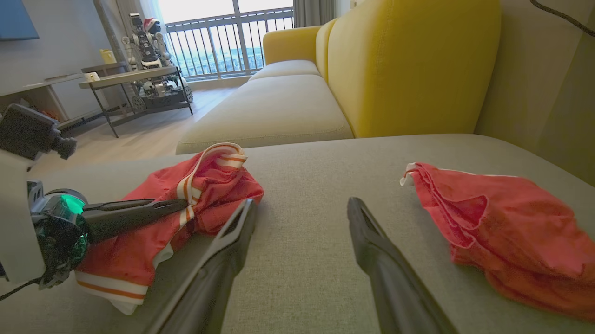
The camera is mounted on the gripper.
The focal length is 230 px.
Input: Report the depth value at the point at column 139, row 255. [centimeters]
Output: 20 centimeters
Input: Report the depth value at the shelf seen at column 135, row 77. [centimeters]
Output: 184 centimeters
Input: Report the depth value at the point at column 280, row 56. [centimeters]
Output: 270 centimeters
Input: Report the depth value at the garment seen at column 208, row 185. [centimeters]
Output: 25 centimeters
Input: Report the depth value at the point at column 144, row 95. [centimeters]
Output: 268 centimeters
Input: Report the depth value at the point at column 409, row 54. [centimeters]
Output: 52 centimeters
